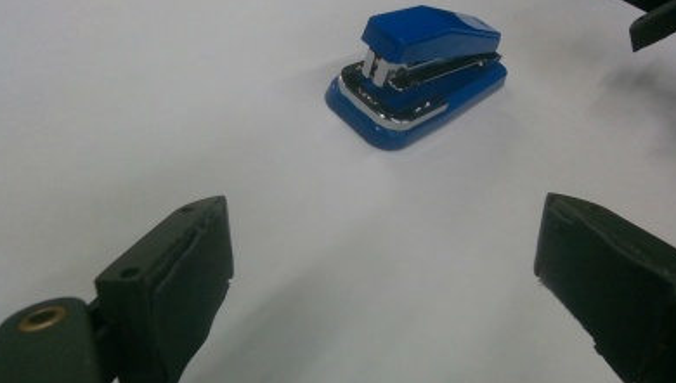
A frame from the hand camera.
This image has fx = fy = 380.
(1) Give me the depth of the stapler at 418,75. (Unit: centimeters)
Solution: 20.3 centimeters
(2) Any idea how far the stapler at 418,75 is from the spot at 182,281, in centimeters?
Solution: 16.9 centimeters
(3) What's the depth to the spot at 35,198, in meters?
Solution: 0.146 meters
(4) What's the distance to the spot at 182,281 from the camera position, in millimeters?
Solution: 73 millimeters
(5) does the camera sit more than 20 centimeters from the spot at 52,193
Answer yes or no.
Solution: no
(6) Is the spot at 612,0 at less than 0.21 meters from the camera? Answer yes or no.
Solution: no
